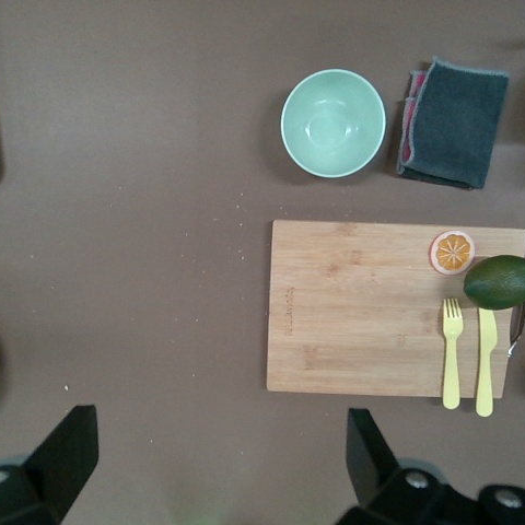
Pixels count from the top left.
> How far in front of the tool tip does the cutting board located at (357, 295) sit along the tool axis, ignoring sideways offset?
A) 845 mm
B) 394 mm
B
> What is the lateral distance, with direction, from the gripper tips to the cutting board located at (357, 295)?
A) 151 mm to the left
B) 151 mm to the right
B
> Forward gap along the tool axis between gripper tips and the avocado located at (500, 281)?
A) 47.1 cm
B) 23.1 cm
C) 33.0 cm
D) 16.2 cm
C
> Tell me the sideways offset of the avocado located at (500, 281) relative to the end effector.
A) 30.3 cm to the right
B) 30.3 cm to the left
A
